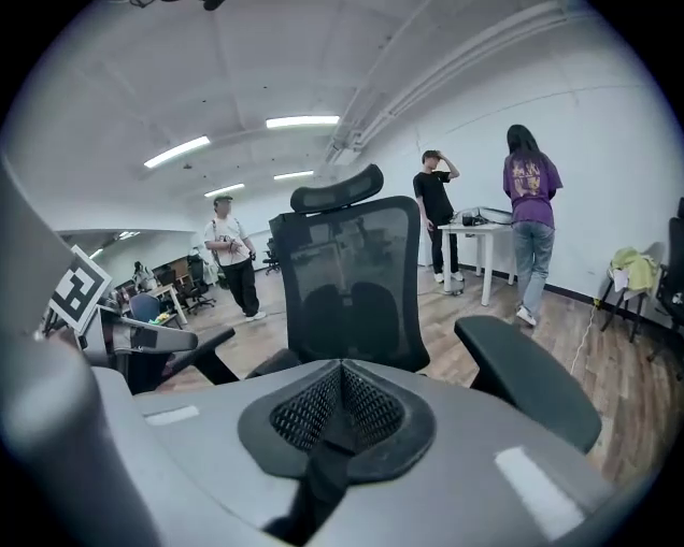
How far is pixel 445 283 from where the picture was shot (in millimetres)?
1782

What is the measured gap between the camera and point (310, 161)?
194.69 inches

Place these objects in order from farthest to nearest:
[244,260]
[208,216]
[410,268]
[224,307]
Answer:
1. [208,216]
2. [224,307]
3. [244,260]
4. [410,268]

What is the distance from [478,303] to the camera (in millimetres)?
1385

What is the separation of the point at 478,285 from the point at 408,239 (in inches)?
78.93

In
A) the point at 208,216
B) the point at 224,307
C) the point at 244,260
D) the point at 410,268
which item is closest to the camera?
the point at 410,268

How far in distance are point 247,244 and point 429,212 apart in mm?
2435

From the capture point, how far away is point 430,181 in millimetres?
1699

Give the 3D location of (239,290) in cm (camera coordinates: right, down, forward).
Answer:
(-141.5, 23.6, 201.4)

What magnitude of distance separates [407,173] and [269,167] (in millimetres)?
4327

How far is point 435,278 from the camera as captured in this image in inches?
87.64

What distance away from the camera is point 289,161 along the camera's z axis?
4.631 m

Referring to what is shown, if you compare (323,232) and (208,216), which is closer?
(323,232)

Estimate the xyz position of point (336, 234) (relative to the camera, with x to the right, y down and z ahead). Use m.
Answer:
(-0.021, -0.135, 0.557)

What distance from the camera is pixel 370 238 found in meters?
0.515

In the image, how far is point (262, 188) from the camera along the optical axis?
5.275 meters

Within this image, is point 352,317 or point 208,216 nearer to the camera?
point 352,317

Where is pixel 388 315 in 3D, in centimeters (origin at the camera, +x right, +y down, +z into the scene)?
(14.0, 12.6, 46.8)

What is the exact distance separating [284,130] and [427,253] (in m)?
4.201

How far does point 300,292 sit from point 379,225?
354 millimetres

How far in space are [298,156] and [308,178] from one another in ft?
4.337

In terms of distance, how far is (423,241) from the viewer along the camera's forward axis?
2.749m
